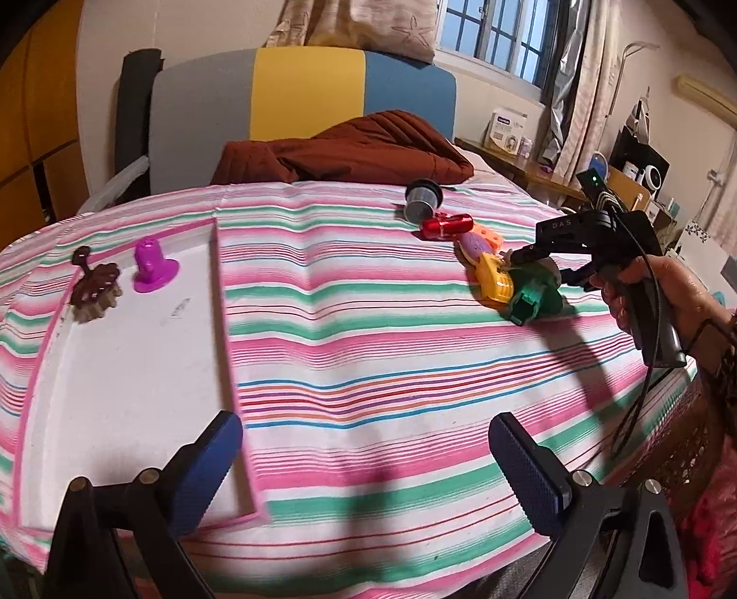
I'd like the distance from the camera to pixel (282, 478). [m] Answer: 0.134
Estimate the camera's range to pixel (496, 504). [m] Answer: 0.134
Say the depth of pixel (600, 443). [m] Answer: 0.168
